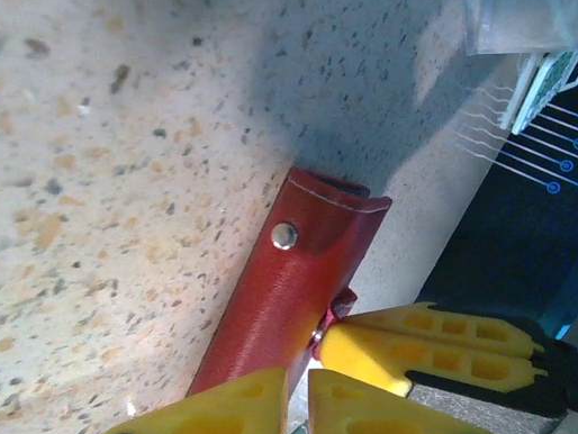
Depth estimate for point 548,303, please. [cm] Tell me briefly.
The camera sees point 548,303 at a depth of 64 cm.
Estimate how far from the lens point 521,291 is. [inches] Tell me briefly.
In camera coordinates, point 521,291 has a depth of 26 in.
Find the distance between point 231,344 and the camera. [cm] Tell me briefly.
Looking through the camera, point 231,344 is about 12 cm away.
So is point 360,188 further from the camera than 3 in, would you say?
Yes.
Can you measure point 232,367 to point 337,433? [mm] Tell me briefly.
Straight-line distance, point 232,367 to point 337,433: 62 mm.
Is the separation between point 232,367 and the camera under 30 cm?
Yes.
